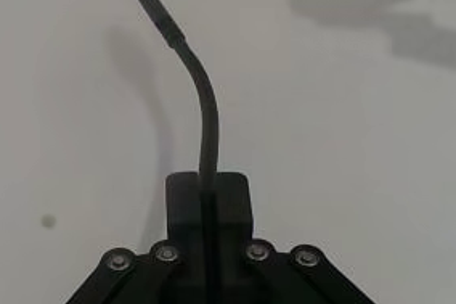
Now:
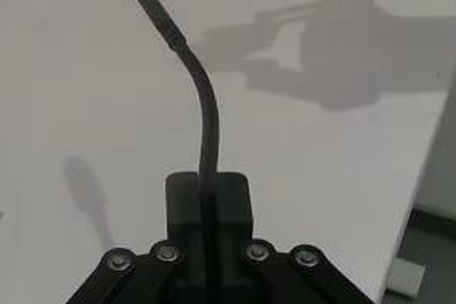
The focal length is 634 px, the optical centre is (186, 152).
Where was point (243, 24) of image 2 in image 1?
out of view
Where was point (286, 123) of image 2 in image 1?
[455, 107]
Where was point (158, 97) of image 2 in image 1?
[264, 57]
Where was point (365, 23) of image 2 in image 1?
out of view
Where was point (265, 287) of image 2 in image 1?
on the gripper
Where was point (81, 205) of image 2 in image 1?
hidden
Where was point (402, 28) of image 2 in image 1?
out of view
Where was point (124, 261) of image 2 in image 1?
on the gripper
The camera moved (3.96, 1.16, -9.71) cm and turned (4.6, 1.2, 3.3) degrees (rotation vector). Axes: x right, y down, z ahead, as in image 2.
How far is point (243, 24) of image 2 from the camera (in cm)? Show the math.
Match in image 1: out of view, so can't triangulate
Depth ~ 38.4 cm
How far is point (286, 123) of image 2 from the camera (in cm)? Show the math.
Match in image 1: (455, 107)
Lens distortion: small
With the camera's turn undone = (455, 107) rotated by (-4.6, -1.2, -3.3) degrees = (437, 143)
Disparity in x = 437 - 286 = 151 px
Pixels from centre = 437 - 186 = 251 px
Depth = (focal length * move right - pixels from centre * move ahead) / disparity = (634 * 3.96 - 251 * (-9.71)) / 151 = (2510.64 - (-2437.21)) / 151 = 4947.85 / 151 = 32.8 cm
